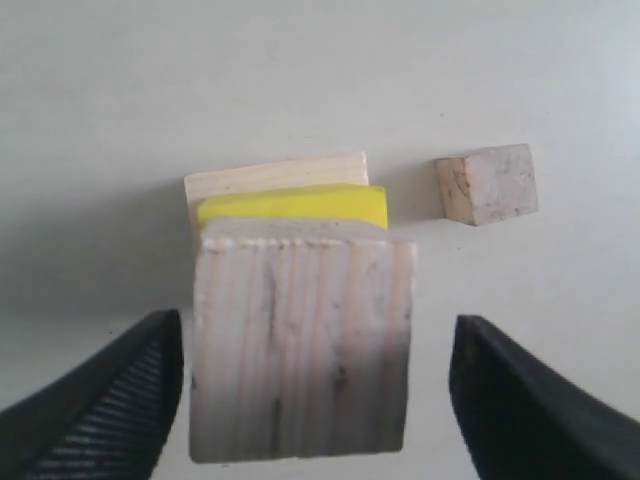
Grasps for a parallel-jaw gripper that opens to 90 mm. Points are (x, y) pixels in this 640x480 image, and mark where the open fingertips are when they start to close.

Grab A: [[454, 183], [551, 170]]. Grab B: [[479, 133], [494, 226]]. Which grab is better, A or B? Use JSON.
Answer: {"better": "B", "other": "finger_hits_object"}

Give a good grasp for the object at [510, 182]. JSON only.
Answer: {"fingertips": [[461, 132], [473, 235]]}

